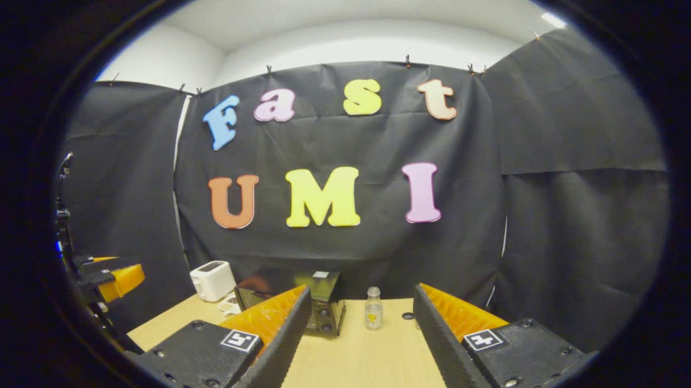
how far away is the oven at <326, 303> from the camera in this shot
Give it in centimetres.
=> 50.6
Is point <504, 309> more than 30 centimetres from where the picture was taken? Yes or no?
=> Yes.
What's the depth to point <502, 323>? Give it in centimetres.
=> 6.5
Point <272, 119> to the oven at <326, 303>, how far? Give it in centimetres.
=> 99.3
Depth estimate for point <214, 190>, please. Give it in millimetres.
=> 890
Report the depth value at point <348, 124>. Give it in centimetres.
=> 98.3
